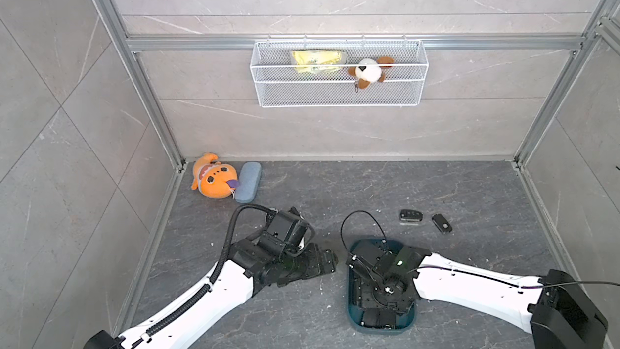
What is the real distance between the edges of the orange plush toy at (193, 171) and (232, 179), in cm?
12.6
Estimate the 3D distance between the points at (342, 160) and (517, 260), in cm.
61.1
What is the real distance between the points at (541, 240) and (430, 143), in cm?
44.7
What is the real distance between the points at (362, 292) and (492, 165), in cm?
73.3
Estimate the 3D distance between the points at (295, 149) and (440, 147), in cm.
50.3
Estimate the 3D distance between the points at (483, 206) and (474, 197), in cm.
3.9
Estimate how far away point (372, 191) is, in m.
1.154
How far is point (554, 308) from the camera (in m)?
0.518
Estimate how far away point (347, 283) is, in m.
0.874
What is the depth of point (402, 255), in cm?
62.7
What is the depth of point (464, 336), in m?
0.861
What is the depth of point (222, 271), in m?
0.539
